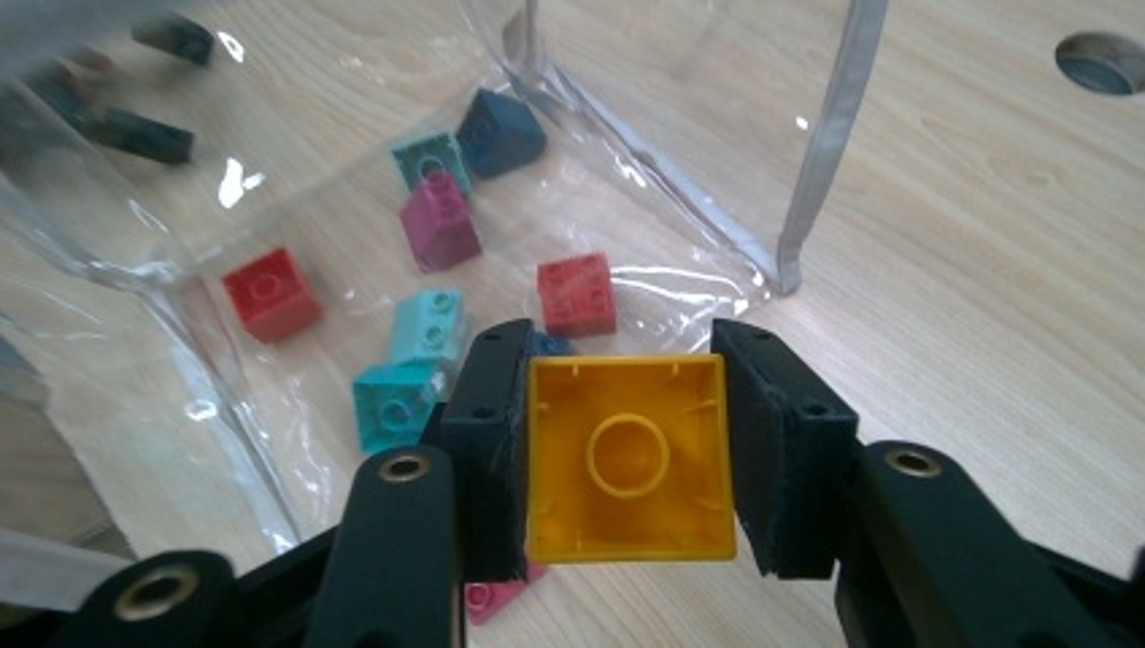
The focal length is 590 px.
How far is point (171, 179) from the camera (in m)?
0.326
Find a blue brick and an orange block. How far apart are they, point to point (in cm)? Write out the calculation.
Blue brick: at (503, 141), depth ≈ 29.3 cm
Orange block: at (630, 465), depth ≈ 9.3 cm
Difference in the image plane ≈ 12.2 cm
Depth difference = 29.3 − 9.3 = 20.0 cm
Straight-line distance = √(difference in the image plane² + depth difference²) = √(12.2² + 20.0²) = 23.4 cm
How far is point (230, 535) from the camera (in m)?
0.240
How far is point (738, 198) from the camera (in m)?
0.296
